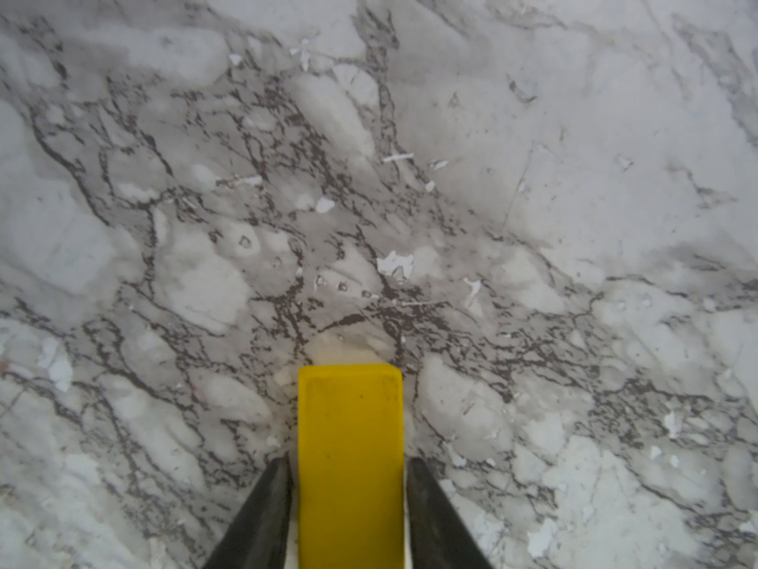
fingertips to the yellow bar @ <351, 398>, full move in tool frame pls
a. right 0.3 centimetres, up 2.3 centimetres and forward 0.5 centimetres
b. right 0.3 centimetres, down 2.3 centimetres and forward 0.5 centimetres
a. right 0.3 centimetres, up 2.3 centimetres and forward 0.5 centimetres
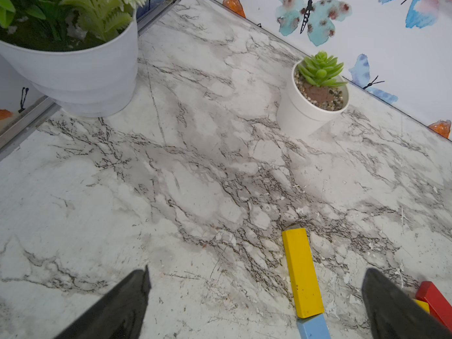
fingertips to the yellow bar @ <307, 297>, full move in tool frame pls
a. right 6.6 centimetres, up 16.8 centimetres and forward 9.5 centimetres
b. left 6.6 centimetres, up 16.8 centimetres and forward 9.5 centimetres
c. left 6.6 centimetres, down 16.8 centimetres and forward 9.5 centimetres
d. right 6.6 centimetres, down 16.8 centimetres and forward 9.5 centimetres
d. right 6.6 centimetres, down 16.8 centimetres and forward 9.5 centimetres
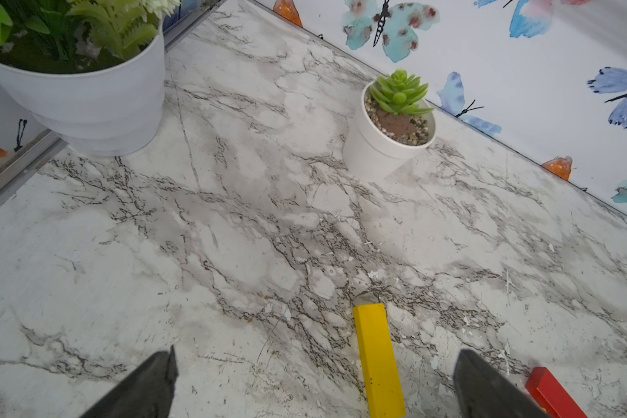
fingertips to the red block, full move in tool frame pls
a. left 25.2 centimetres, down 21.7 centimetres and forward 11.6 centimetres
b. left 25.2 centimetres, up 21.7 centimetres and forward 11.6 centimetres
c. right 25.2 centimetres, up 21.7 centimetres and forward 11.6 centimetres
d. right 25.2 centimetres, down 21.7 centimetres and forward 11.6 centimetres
d. right 25.2 centimetres, down 21.7 centimetres and forward 11.6 centimetres
